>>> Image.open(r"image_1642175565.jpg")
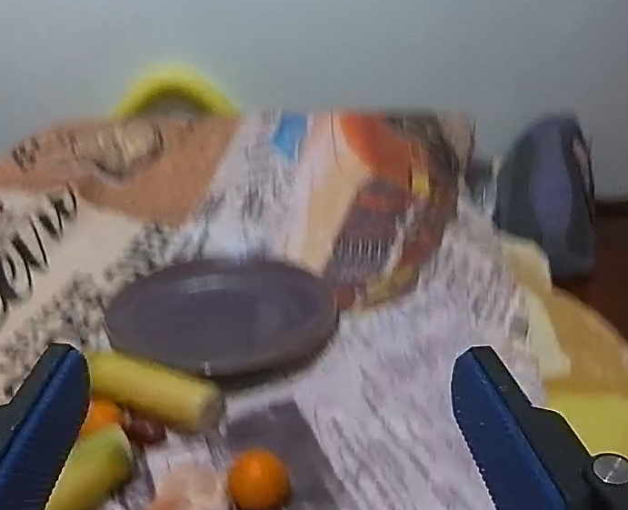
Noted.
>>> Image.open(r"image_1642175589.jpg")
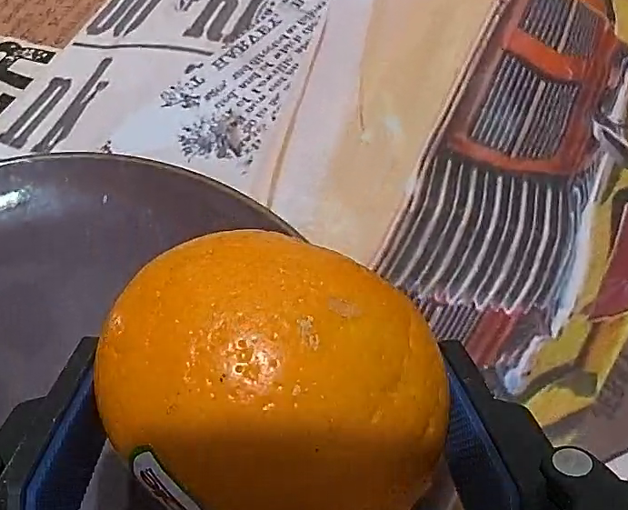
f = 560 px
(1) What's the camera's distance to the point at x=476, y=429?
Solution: About 8.6 cm.
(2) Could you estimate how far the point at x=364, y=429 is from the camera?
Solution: About 8.0 cm.
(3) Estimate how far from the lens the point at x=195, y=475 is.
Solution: About 8.0 cm.
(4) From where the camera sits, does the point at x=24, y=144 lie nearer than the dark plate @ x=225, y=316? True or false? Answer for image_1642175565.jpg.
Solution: False.
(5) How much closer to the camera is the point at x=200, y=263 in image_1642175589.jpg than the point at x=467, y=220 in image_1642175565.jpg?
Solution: 53.7 cm.
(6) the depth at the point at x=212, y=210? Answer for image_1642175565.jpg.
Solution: About 65.6 cm.
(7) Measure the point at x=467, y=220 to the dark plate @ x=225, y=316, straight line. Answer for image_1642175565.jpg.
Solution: About 30.7 cm.
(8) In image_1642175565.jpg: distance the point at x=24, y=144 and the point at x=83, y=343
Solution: About 42.3 cm.
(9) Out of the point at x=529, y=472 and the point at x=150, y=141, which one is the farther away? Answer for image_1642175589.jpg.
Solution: The point at x=150, y=141.
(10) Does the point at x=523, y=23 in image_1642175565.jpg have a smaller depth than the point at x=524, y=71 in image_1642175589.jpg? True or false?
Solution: False.
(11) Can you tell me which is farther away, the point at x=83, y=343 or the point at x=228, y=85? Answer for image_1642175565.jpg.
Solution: The point at x=228, y=85.
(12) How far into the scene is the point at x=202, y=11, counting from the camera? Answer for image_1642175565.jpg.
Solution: About 138.4 cm.
